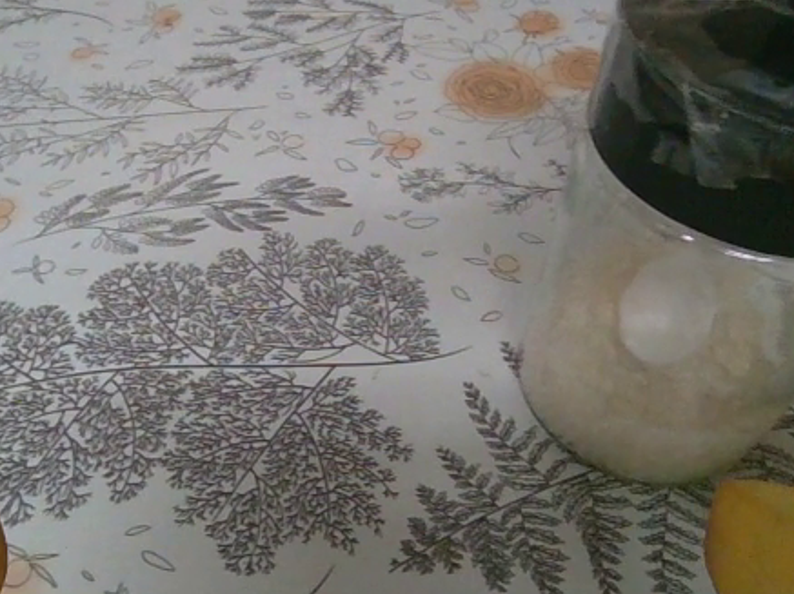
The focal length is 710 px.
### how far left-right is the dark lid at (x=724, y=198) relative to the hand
5.8 centimetres to the right.

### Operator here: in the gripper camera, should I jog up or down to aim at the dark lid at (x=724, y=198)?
Up.

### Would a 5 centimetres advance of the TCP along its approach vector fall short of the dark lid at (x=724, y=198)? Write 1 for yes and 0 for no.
0

